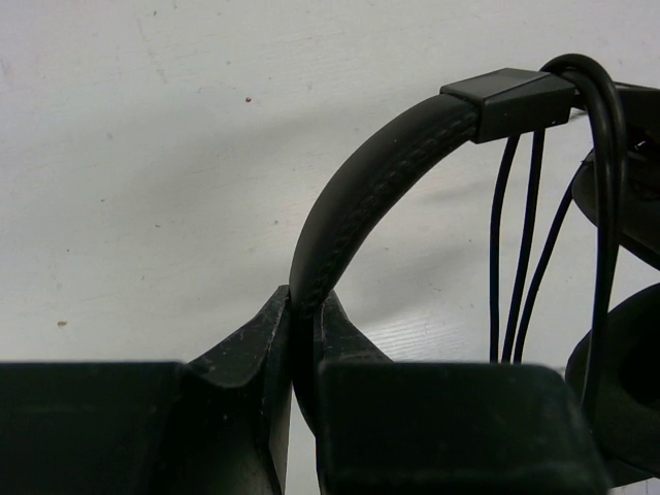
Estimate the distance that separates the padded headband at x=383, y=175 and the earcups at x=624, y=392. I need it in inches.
About 5.3 inches

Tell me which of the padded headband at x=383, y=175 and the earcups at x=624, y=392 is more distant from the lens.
The earcups

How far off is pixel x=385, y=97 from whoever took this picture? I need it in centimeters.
About 34.8 centimeters

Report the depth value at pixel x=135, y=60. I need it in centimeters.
About 32.8 centimeters

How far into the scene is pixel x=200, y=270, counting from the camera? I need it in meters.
About 0.328 meters

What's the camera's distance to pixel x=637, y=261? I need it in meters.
About 0.365 meters

